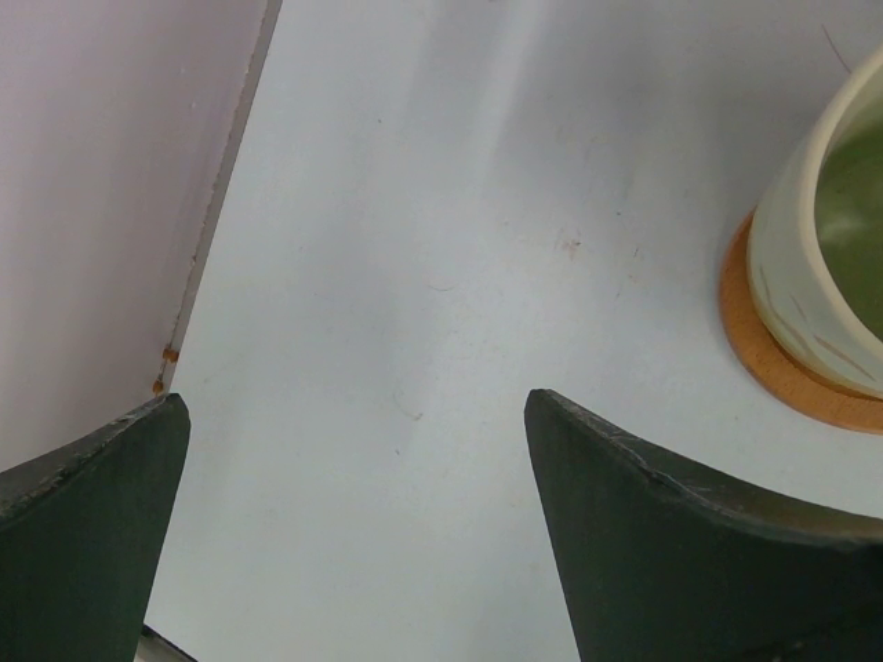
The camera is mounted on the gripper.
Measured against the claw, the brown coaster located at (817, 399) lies right.
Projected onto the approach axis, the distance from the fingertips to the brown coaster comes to 0.9 inches.
